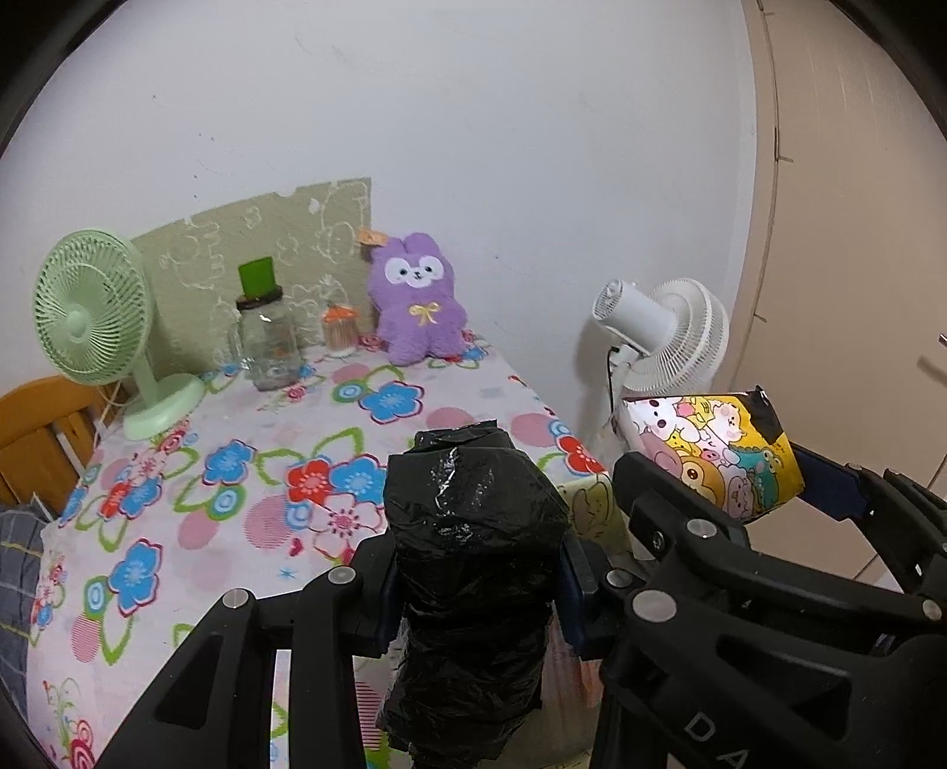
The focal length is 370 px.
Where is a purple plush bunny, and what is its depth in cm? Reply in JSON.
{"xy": [409, 281], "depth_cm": 50.4}
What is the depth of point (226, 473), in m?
0.330
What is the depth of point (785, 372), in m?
0.769
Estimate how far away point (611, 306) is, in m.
0.617
